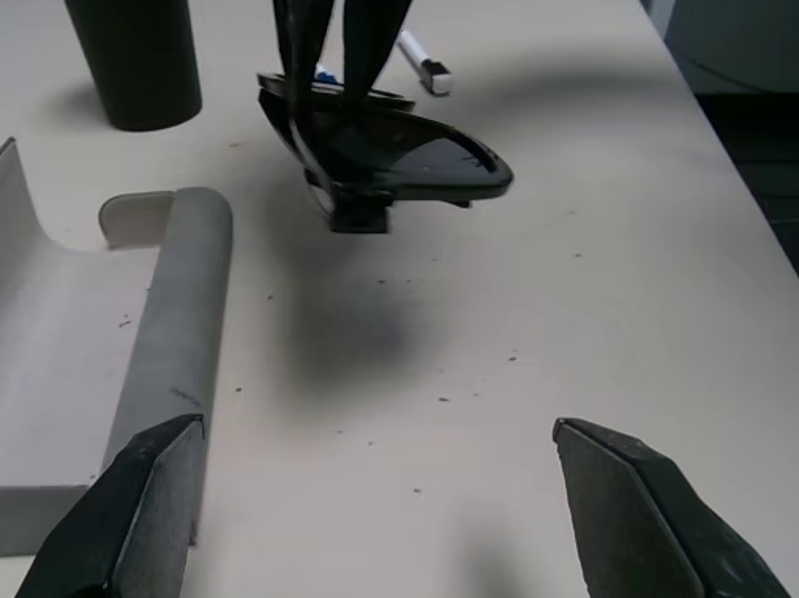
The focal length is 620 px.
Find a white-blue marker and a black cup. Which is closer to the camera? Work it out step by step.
White-blue marker: at (420, 57), depth ≈ 40.4 cm
Black cup: at (135, 51), depth ≈ 34.5 cm
Compare the depths: 34.5 < 40.4
Closer to the camera: black cup
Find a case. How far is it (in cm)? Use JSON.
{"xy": [0, 382], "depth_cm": 21.7}
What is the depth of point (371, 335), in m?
0.225
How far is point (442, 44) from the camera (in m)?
0.457
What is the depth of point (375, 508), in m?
0.172
